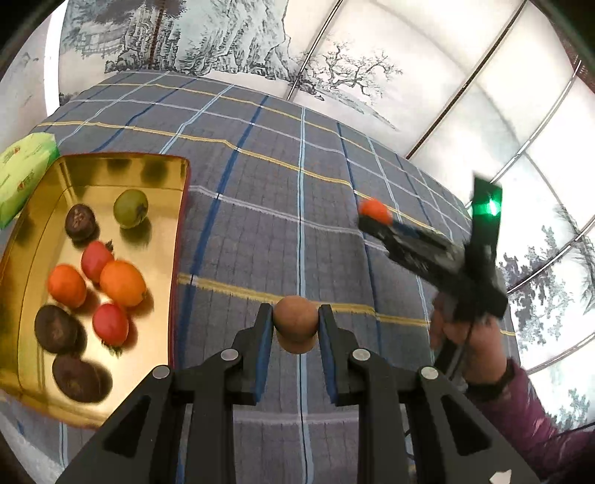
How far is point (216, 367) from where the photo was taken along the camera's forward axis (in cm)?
6.6

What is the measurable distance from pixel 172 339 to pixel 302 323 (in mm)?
80

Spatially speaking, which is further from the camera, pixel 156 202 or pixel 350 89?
pixel 350 89

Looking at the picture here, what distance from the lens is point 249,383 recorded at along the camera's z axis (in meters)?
0.063

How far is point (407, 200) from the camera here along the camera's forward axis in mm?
454

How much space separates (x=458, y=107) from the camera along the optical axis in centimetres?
53.8

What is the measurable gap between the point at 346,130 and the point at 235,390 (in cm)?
63.1

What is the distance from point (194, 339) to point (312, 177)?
0.285m

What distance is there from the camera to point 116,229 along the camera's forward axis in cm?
17.6

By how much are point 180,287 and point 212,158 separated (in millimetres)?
190

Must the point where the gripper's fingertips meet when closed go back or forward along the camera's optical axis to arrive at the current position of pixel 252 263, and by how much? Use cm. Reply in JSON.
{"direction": "forward", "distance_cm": 9.2}

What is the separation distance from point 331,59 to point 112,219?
27.89 inches

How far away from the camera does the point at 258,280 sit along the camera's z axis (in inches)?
8.47

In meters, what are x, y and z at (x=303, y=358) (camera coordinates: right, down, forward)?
(0.007, 0.094, 0.188)

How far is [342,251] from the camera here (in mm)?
278

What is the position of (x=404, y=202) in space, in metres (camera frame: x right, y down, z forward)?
(0.232, -0.108, 0.443)

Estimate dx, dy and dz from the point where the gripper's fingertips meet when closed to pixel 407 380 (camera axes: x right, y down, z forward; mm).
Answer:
(38, 8, -69)

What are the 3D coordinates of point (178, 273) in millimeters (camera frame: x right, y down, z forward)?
(-105, 18, 186)

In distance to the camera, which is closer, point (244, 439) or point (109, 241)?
point (244, 439)

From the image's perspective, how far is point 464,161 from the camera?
0.708m

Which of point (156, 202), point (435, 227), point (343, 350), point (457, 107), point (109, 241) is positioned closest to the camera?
point (343, 350)

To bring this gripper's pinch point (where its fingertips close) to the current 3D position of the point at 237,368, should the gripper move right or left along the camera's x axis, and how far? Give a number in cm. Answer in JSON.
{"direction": "left", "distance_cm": 2.0}

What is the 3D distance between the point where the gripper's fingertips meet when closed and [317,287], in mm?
107

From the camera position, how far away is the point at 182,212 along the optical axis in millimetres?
165

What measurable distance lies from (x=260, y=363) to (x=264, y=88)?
0.766 meters

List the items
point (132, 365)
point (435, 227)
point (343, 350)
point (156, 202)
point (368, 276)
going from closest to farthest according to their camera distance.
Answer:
point (343, 350), point (132, 365), point (156, 202), point (368, 276), point (435, 227)

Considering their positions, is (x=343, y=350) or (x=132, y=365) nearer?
(x=343, y=350)
